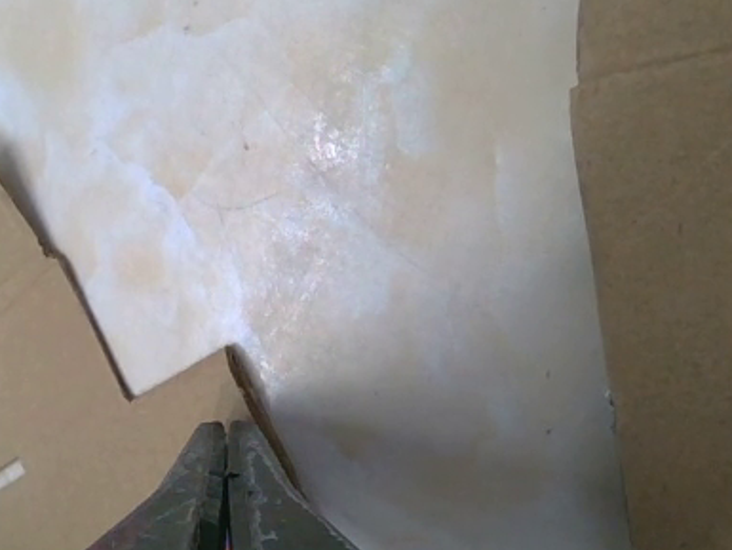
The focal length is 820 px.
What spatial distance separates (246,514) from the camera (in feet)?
0.327

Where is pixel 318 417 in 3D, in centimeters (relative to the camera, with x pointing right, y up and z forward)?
(-0.9, -2.5, 14.4)

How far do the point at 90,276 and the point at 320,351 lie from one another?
0.056 m

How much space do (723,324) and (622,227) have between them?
1.8 centimetres

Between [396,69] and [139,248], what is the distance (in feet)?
0.204

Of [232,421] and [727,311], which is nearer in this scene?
[727,311]

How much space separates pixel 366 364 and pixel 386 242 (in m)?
0.021

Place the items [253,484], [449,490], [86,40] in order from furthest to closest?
[86,40], [449,490], [253,484]

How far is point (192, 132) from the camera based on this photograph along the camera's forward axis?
14.9cm

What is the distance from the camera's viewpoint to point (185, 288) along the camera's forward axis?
0.508ft

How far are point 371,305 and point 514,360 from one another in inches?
0.97

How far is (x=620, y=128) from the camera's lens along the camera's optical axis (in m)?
0.116

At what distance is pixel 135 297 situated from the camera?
0.161m

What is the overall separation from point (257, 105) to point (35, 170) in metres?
0.059

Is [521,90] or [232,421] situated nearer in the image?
[521,90]

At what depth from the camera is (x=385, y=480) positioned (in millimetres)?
139

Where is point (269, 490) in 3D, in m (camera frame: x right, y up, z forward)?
(-0.013, -0.028, 0.106)

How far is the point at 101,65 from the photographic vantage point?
6.21 inches

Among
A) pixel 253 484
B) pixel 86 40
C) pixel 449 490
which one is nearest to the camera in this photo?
pixel 253 484

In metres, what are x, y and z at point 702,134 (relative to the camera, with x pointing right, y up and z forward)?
(0.042, 0.018, 0.112)

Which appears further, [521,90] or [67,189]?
[67,189]

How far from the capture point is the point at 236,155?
0.146m

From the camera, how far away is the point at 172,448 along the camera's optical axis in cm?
16.1
